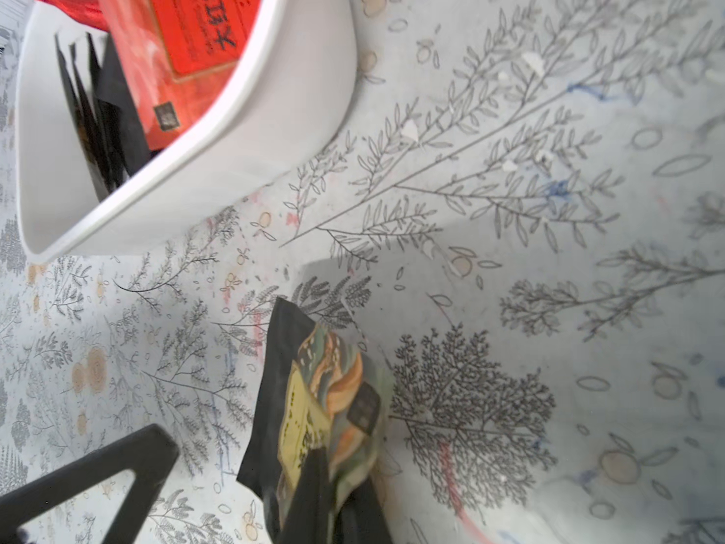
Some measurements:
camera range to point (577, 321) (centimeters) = 11.1
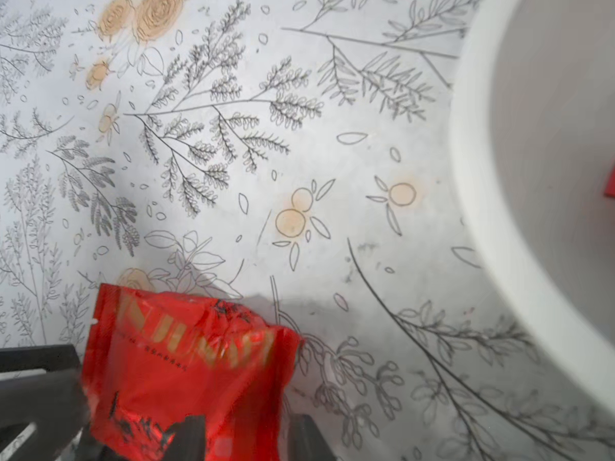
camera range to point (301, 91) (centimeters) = 15.2
